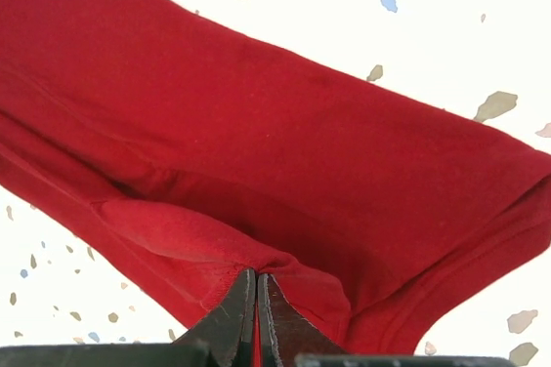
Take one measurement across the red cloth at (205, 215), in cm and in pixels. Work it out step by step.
True size: about 23.8 cm
Edge pixels: (168, 310), (273, 47)
Apparent size = sqrt((273 - 168)^2 + (310 - 47)^2) = 283 px
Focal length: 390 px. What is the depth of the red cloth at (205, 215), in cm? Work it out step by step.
Depth = focal length * true size / apparent size = 390 * 23.8 / 283 = 32.8 cm
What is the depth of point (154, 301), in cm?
36.3
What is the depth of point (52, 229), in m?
0.412
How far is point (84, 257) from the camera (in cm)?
39.9
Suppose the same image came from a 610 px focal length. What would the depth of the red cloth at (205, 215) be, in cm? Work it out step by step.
Depth = focal length * true size / apparent size = 610 * 23.8 / 283 = 51.3 cm
